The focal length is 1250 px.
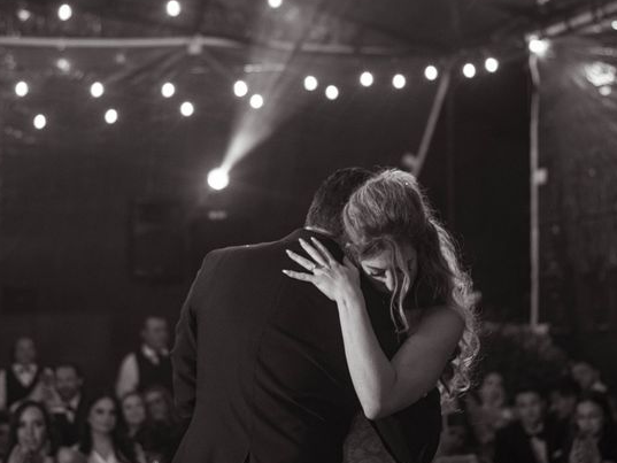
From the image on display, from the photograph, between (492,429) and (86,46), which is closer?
(492,429)

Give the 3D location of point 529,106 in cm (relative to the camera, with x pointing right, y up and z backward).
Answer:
(176, 100, -998)

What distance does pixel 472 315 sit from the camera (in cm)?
266

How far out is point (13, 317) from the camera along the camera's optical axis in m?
9.32

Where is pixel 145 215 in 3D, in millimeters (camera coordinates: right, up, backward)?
(-1262, 124, -9656)

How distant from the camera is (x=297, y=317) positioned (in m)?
2.43

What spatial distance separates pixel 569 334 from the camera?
9.44 meters

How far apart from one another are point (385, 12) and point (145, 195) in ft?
7.62

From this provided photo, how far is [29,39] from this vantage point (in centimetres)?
891

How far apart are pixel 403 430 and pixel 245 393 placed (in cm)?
31

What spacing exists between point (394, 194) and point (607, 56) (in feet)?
22.2

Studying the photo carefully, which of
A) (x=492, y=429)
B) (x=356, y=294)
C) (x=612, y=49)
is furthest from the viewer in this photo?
(x=612, y=49)

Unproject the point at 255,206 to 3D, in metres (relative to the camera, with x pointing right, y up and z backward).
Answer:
(-0.42, 0.20, -9.90)

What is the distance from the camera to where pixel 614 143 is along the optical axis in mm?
8803

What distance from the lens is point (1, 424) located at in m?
6.74

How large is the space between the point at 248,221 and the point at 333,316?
743 cm

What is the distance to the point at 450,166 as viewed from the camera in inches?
404

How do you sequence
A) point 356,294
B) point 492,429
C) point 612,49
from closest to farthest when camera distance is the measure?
point 356,294
point 492,429
point 612,49

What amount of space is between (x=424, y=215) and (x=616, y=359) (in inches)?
268

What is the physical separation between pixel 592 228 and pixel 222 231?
2812mm

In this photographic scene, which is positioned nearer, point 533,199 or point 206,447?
point 206,447

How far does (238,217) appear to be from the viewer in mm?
9802

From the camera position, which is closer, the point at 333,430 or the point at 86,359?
the point at 333,430
